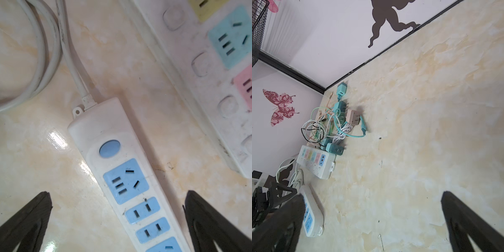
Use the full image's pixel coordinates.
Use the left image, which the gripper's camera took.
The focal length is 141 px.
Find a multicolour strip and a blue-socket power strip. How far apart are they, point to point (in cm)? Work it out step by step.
Multicolour strip: at (184, 43), depth ~ 11.4 cm
Blue-socket power strip: at (102, 124), depth ~ 12.2 cm
Difference across the image ~ 9.2 cm
Depth difference = 12.2 - 11.4 = 0.8 cm
Distance = sqrt(difference across the image**2 + depth difference**2) = sqrt(9.2**2 + 0.8**2) = 9.2 cm
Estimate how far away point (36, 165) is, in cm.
15.5
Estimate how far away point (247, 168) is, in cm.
13.4
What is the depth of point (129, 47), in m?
0.138
